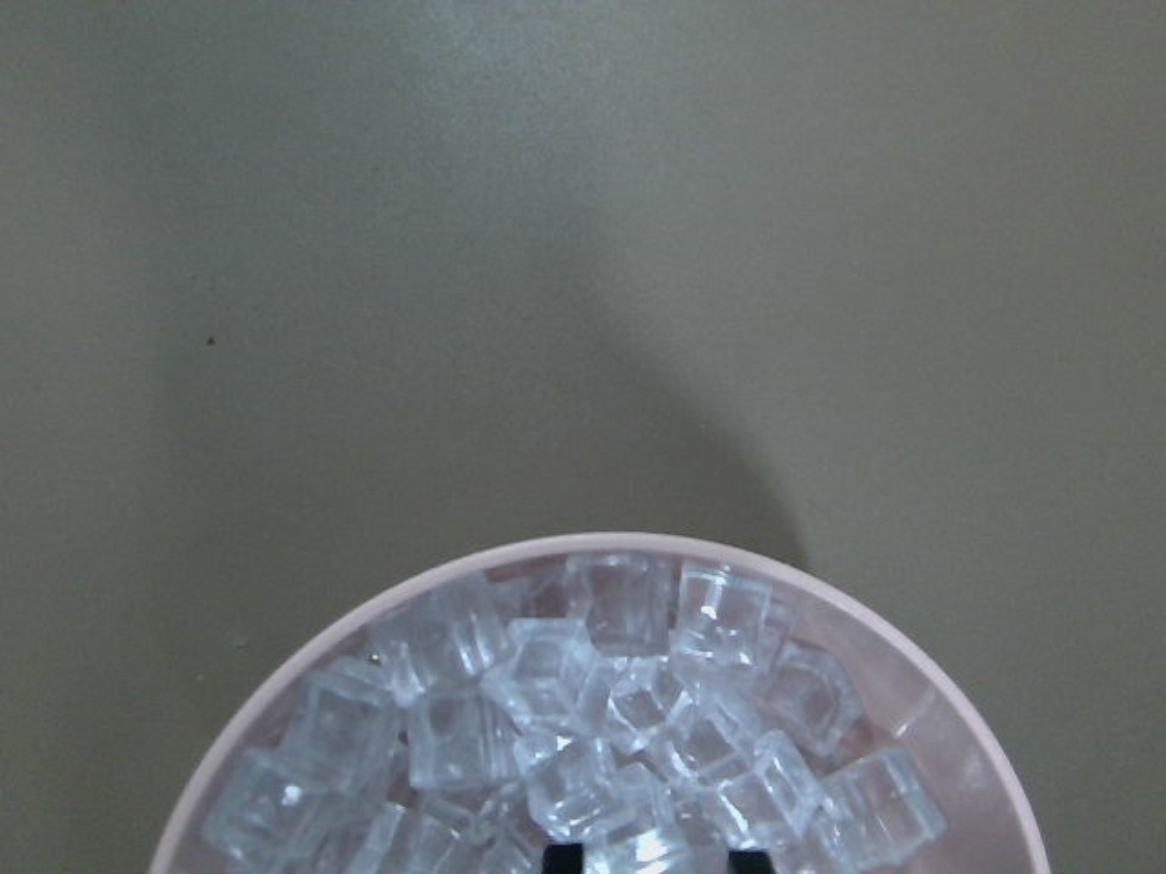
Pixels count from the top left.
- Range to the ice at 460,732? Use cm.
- It's about 21 centimetres away.
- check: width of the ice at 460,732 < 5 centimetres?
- yes
